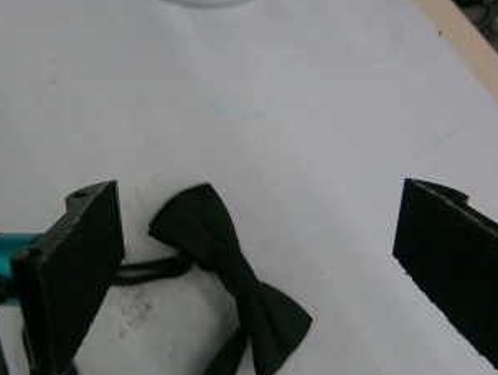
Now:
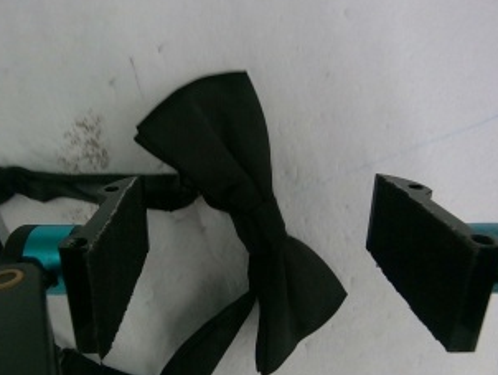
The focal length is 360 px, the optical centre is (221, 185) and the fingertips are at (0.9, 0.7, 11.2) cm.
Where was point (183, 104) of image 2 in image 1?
[174, 206]
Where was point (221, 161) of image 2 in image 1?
[205, 239]
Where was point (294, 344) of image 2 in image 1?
[282, 360]
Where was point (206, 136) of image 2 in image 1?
[192, 225]
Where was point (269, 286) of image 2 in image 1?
[253, 317]
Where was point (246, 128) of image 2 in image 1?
[216, 216]
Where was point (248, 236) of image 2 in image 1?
[232, 287]
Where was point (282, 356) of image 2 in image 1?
[273, 368]
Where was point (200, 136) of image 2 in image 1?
[188, 226]
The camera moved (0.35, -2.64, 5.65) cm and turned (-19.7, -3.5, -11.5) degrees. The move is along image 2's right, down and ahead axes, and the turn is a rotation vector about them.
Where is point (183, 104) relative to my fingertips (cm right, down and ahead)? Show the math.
Same point in image 1: (174, 206)
Lens distortion: small
With the camera's turn undone = (174, 206) rotated by (19.7, 3.5, 11.5) degrees = (204, 72)
Shift in y = 72 - 104 = -32 px
Pixels from centre = 72 - 185 = -113 px
Depth = (focal length · move down - pixels from centre · move ahead) / shift = (360 · (-2.64) - (-113) · 5.65) / (-32) = (-950.4 - (-638.45)) / (-32) = -311.95 / (-32) = 9.7 cm
Right of the camera = (x - centre x) · depth / focal length = (183 - 221) · 9.7 / 360 = -1.0 cm
Down from the camera = (y - centre y) · depth / focal length = (104 - 185) · 9.7 / 360 = -2.2 cm
From the fingertips = (right, down, depth) - fingertips = (-1.0, -2.2, 9.7) - (0.9, 0.7, 11.2) = (-1.9, -2.9, -1.5) cm
Between the fingers? no
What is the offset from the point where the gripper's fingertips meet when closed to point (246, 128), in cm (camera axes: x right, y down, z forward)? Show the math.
Same point in image 1: (216, 216)
Lens distortion: small
With the camera's turn undone = (216, 216) rotated by (19.7, 3.5, 11.5) degrees = (245, 91)
Shift in y = 91 - 128 = -37 px
Pixels from centre = 91 - 185 = -94 px
Depth = (focal length · move down - pixels from centre · move ahead) / shift = (360 · (-2.64) - (-94) · 5.65) / (-37) = (-950.4 - (-531.1)) / (-37) = -419.3 / (-37) = 11.3 cm
Right of the camera = (x - centre x) · depth / focal length = (246 - 221) · 11.3 / 360 = 0.8 cm
Down from the camera = (y - centre y) · depth / focal length = (128 - 185) · 11.3 / 360 = -1.8 cm
From the fingertips = (right, down, depth) - fingertips = (0.8, -1.8, 11.3) - (0.9, 0.7, 11.2) = (-0.1, -2.5, 0.1) cm
Between the fingers? no
